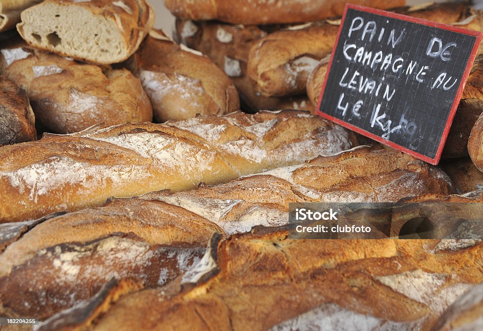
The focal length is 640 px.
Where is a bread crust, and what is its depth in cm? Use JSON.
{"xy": [180, 81], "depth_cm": 87.8}
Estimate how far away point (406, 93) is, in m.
0.74
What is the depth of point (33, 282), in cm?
58.4
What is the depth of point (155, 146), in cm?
73.2
